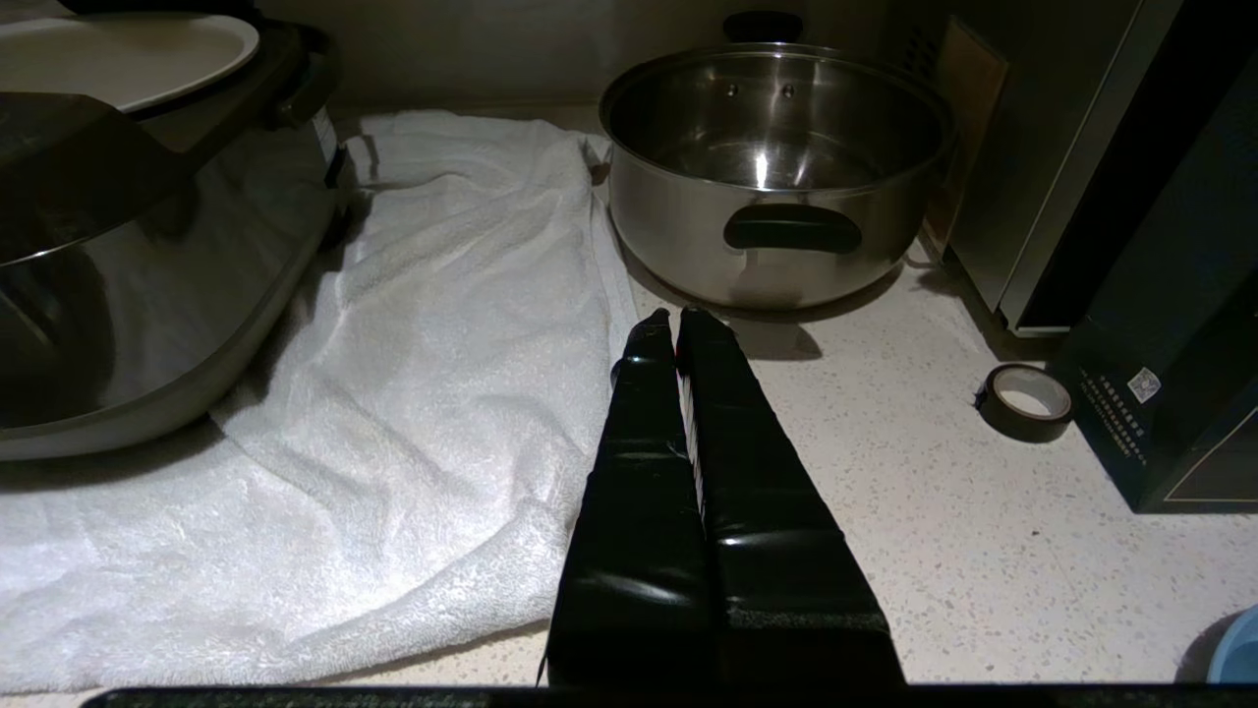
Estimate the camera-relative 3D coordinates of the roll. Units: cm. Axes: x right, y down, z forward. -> (24.9, 3.1, 40.0)
